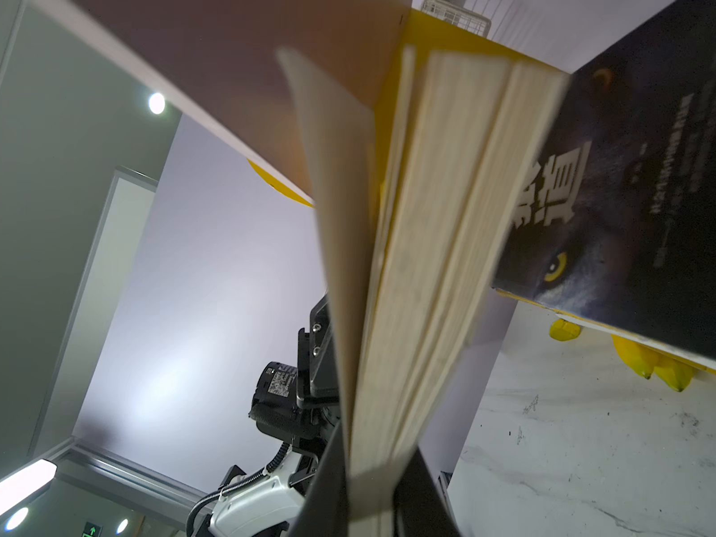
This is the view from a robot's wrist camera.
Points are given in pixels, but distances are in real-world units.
how far point x=563, y=378 from point x=453, y=494 39.6 cm
Point x=655, y=41 and point x=269, y=470: which of them is farther from the lens? Point x=269, y=470
I'd like the distance from the camera to point x=600, y=415. 38.9 cm
Point x=453, y=494 closer than 30 cm to the lens? No
Which is nearest the camera out of point x=164, y=248 and point x=501, y=220? Point x=501, y=220
i need the depth for point x=563, y=378 47.5 cm
